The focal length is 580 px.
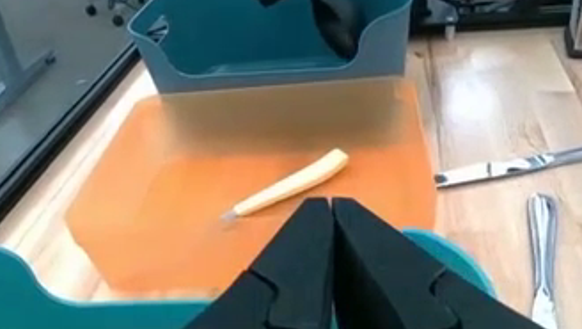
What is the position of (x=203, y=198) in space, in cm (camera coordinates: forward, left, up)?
(50.9, 7.8, -2.9)

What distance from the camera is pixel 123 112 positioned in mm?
666

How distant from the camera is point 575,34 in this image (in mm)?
627

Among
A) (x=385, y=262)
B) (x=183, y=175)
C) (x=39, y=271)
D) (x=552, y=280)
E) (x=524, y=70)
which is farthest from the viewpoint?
(x=524, y=70)

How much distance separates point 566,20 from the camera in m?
0.70

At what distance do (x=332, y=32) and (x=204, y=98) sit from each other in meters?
0.17

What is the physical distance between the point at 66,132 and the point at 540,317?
49.9cm

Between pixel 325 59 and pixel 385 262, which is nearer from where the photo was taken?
pixel 385 262

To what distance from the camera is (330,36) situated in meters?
0.62

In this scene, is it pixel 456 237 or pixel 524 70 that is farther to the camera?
pixel 524 70

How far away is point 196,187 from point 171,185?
25mm

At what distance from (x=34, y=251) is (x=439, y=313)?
1.555 ft

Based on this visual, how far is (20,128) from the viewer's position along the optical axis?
8.271 ft

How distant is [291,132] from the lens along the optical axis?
54.5cm

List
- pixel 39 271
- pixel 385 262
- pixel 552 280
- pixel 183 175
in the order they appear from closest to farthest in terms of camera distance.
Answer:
1. pixel 385 262
2. pixel 552 280
3. pixel 39 271
4. pixel 183 175

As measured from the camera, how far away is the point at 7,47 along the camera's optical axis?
2808mm

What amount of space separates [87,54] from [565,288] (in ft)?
10.31

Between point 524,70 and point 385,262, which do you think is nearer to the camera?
point 385,262

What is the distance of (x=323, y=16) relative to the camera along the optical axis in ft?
1.99

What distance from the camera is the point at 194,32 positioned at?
0.67 metres

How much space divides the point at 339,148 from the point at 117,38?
3049 millimetres

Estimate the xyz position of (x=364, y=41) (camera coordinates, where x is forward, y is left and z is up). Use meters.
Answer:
(0.516, -0.066, 0.111)

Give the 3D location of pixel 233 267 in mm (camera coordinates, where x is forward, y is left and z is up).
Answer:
(405, 40, -71)
